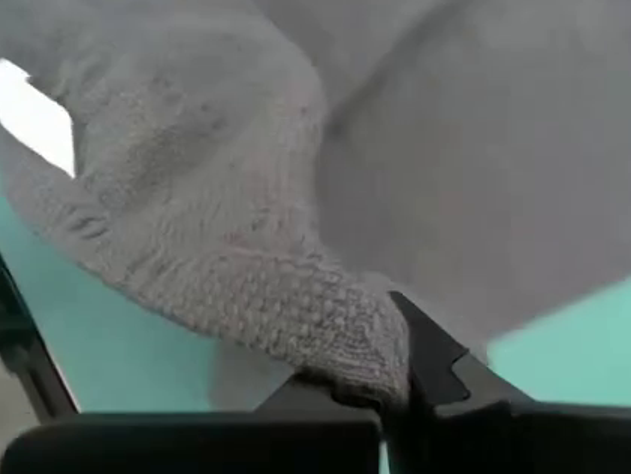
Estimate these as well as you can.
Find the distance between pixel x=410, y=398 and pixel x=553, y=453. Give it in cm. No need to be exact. They're about 3 cm apart.
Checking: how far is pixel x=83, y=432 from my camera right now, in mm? Estimated at 35 mm.
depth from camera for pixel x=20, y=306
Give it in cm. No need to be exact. Depth: 30 cm.
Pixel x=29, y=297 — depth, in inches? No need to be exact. Somewhere near 12 in.
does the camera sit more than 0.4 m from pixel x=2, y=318 no
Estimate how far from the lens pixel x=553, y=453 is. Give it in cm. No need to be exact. Around 4 cm.
